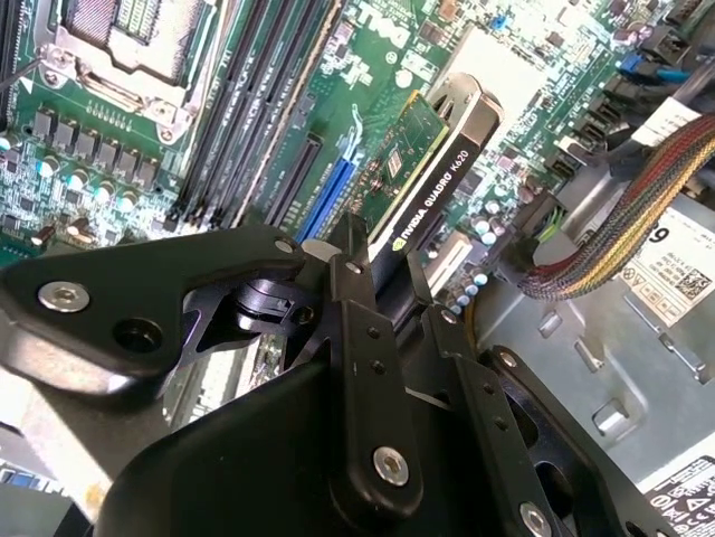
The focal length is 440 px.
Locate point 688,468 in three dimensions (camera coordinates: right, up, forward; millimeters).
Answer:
(117, -70, 154)

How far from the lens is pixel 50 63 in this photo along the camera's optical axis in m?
0.205

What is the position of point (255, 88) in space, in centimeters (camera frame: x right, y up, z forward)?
(-4.9, 8.7, 21.4)

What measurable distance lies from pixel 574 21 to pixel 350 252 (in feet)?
0.572

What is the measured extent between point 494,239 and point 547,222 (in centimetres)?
3.6

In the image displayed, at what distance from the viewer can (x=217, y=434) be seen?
0.206 feet

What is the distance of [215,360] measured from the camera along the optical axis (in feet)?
0.836

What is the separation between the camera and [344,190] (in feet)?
0.810

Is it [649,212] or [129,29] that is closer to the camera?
[649,212]

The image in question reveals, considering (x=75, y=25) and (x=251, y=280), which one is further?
(x=75, y=25)

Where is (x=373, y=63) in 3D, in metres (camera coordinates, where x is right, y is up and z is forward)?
(0.008, 0.099, 0.214)

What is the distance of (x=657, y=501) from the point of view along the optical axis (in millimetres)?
164

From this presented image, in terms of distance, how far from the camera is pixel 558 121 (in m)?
0.232

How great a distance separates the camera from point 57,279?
0.220ft

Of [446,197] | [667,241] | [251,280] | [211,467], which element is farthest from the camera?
[667,241]

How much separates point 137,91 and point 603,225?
22.2 centimetres

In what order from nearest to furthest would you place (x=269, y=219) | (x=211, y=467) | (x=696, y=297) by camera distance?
1. (x=211, y=467)
2. (x=696, y=297)
3. (x=269, y=219)

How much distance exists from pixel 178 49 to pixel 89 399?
0.628 feet

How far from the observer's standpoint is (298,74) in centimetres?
21.3

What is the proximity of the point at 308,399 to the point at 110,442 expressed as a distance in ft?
0.100

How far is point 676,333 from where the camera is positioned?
16.9 cm

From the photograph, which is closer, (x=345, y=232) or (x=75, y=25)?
(x=345, y=232)

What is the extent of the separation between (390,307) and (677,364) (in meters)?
0.115
